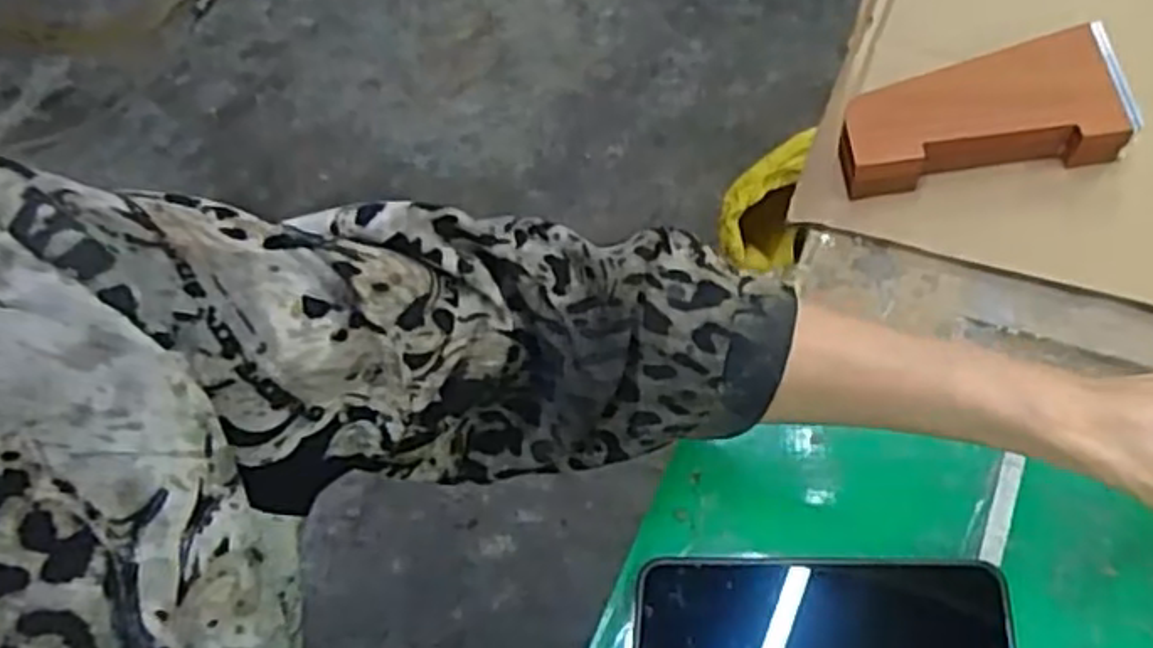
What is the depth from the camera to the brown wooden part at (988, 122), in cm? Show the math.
Edge pixels: (842, 173), (1130, 87)
Actual size across the view ≈ 16.7 cm
Apparent size = √((1130 − 842)² + (173 − 87)²) = 301 px
Focal length ≈ 960 px
Distance from the camera = focal length × actual size / apparent size = 960 × 16.7 / 301 = 53.3 cm
